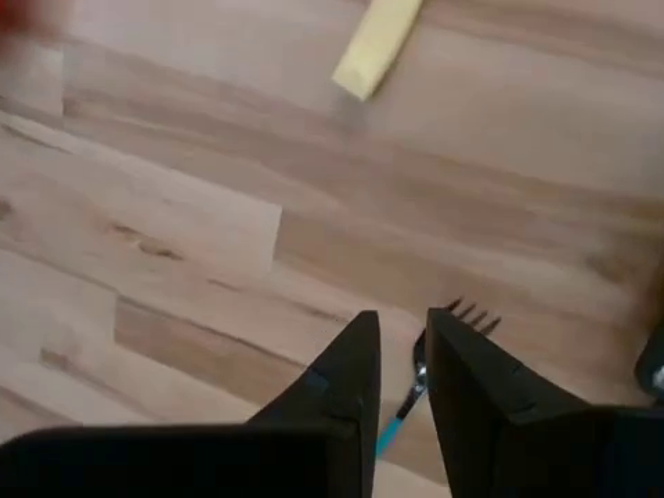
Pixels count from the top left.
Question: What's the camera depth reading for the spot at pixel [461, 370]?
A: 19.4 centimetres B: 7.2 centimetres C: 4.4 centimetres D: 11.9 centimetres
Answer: B

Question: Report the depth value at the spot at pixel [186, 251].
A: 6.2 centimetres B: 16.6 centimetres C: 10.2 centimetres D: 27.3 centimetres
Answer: D

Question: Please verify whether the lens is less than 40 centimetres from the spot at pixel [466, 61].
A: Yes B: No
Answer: A

